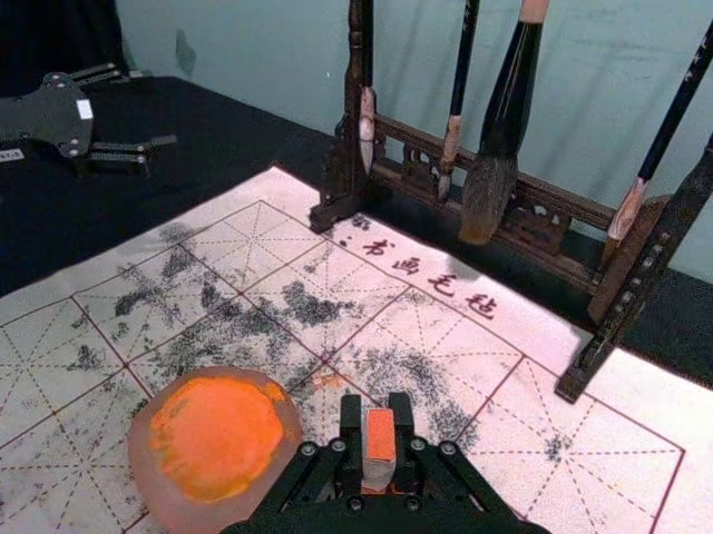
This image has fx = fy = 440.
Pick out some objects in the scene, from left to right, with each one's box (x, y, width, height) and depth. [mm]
1. white calligraphy felt mat: [0, 168, 713, 366], 373 mm
2. round orange paint dish: [129, 367, 172, 167], 245 mm
3. dark wooden brush rack: [311, 0, 381, 403], 295 mm
4. calligraphy brush: [359, 0, 16, 176], 354 mm
5. calligraphy brush: [438, 0, 41, 201], 297 mm
6. calligraphy brush: [459, 0, 90, 245], 274 mm
7. calligraphy brush: [600, 21, 113, 247], 236 mm

